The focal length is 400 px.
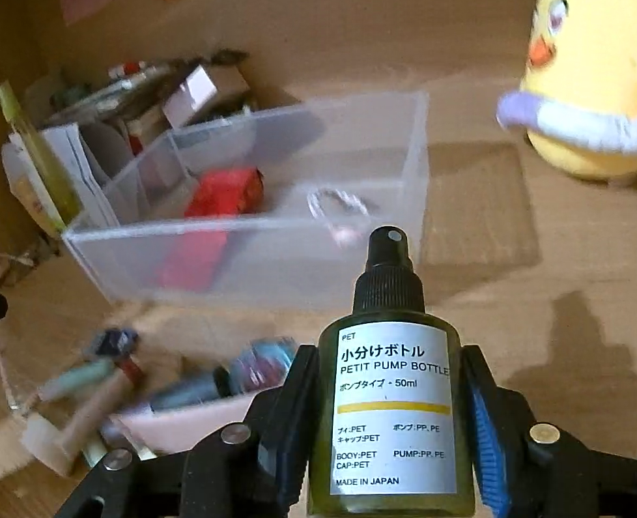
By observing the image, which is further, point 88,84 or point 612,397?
point 88,84

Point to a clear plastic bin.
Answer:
(262, 211)

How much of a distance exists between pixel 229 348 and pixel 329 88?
301 millimetres

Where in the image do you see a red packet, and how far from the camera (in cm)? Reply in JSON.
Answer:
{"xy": [226, 193], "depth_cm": 34.0}

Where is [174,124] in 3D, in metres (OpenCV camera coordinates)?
(-0.161, -0.144, 0.402)

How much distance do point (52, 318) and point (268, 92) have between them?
33.7 centimetres

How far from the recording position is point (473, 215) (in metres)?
0.273

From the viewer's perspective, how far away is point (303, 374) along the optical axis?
0.097 meters

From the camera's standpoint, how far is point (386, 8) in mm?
336

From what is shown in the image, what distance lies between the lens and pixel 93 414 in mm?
200

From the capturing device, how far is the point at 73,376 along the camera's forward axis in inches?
9.44

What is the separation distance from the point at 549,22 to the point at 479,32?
0.396 feet

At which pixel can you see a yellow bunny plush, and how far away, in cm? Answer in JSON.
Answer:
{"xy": [608, 86], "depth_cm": 18.7}

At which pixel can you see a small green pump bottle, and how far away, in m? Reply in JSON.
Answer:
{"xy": [389, 405], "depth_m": 0.082}

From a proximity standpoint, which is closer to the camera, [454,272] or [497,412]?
[497,412]

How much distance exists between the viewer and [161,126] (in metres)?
0.411

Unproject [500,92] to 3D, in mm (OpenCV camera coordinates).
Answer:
(181, -173, 356)

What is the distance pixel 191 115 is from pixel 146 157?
77 millimetres

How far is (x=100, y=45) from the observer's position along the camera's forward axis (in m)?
0.440

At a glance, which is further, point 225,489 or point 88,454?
point 88,454

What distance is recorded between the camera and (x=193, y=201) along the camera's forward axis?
34.8cm
